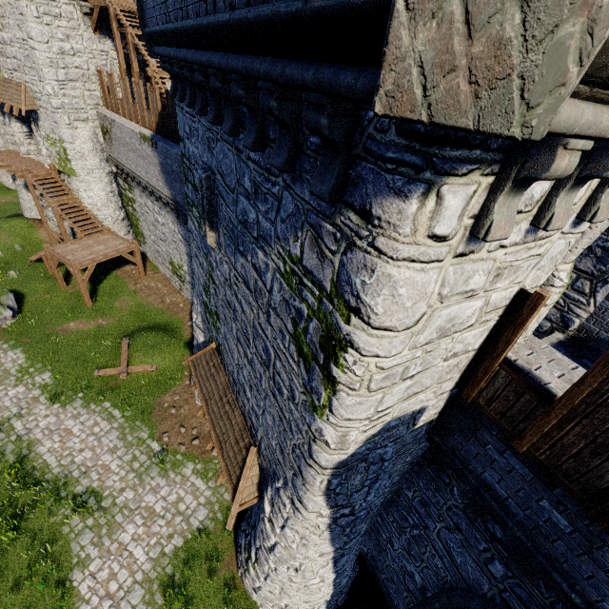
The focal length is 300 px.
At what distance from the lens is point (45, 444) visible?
13.1 m

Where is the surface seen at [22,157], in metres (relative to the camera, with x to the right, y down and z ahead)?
(-21.04, -10.96, 22.70)

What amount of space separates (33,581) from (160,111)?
19313mm

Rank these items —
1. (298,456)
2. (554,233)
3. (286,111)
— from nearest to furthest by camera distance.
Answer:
(286,111) < (554,233) < (298,456)

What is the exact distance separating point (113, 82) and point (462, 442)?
24.3 metres

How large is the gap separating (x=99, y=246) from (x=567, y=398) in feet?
78.2

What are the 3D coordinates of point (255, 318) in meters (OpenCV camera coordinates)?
(-1.00, 0.28, 6.24)

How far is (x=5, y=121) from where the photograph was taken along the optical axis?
22.3 m

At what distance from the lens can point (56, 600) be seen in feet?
31.3

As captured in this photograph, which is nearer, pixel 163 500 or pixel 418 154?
pixel 418 154

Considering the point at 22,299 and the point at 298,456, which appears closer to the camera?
the point at 298,456

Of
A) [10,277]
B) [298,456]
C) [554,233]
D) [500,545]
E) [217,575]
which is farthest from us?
[10,277]

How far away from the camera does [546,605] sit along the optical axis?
5.44 metres

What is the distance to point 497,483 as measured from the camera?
5266 millimetres

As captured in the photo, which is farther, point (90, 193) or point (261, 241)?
point (90, 193)

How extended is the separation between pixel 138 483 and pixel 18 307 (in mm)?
15046

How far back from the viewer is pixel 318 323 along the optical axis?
3.90 meters

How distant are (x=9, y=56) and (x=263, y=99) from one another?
86.4ft

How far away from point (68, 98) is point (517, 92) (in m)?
25.9

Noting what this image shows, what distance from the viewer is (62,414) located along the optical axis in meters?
14.3

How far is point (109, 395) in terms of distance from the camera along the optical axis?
1535 centimetres

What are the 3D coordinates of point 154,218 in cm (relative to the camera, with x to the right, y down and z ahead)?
(-1009, -580, 2050)

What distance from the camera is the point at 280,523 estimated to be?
707cm
